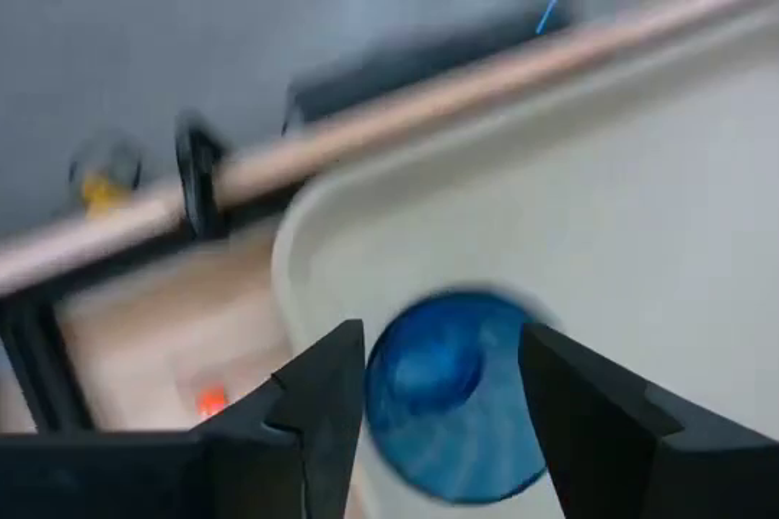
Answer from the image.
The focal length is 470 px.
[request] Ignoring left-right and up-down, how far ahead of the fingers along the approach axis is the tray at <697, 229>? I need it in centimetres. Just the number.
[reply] 22.5
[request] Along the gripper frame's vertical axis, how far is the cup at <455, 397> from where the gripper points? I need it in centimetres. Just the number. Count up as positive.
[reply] -13.0
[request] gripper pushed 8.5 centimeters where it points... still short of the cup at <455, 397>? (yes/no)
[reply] yes
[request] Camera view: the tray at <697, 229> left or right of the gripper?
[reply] right
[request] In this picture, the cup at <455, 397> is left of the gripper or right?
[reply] right
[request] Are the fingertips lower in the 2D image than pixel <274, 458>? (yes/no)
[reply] no
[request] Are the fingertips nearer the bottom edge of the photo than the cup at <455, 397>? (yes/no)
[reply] no
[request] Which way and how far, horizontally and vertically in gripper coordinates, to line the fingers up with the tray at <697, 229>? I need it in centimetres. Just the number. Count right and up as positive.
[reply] (19.4, -3.6)
